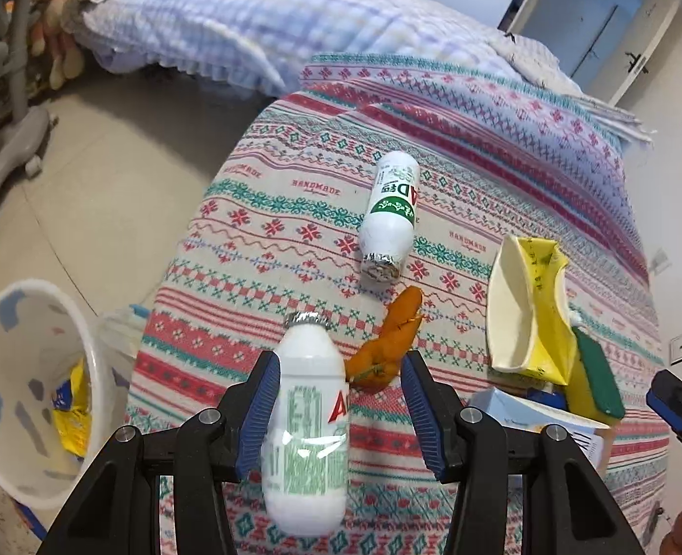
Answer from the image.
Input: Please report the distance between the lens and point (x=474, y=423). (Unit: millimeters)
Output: 70
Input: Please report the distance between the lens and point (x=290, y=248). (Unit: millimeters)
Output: 204
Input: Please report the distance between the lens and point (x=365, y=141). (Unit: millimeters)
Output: 280
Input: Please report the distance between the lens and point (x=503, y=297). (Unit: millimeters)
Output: 220
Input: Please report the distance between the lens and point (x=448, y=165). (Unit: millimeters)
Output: 297
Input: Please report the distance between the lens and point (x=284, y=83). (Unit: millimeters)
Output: 391
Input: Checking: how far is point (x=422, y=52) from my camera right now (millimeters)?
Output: 304
